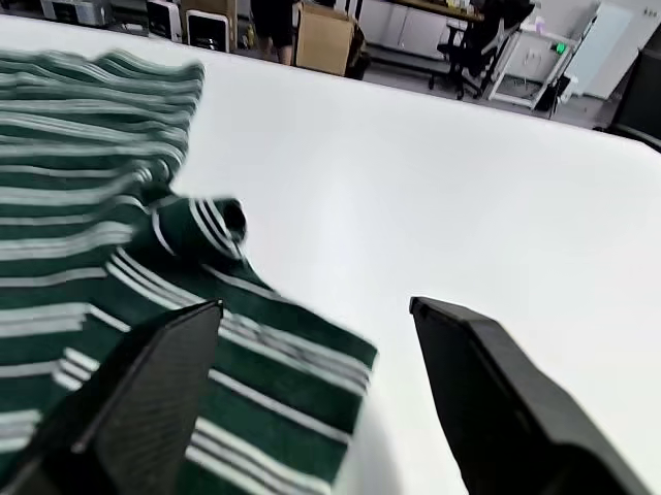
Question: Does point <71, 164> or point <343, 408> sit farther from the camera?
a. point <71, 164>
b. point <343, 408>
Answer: a. point <71, 164>

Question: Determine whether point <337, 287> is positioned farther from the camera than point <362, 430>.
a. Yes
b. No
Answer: a. Yes

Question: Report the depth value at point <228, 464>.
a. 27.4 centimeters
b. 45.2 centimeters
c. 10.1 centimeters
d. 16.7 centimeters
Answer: c. 10.1 centimeters

